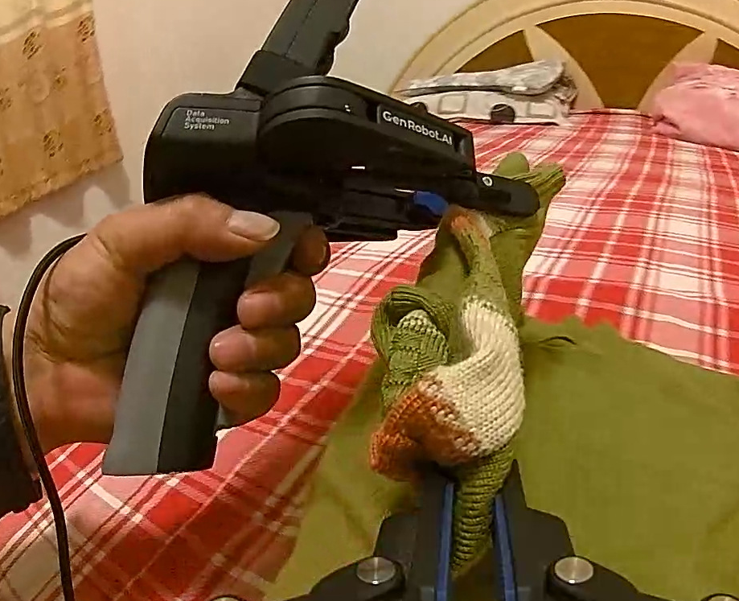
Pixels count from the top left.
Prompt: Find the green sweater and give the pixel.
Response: (663, 473)

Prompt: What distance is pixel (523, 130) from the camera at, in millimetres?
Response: Around 1181 millimeters.

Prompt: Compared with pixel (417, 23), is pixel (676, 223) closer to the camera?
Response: Yes.

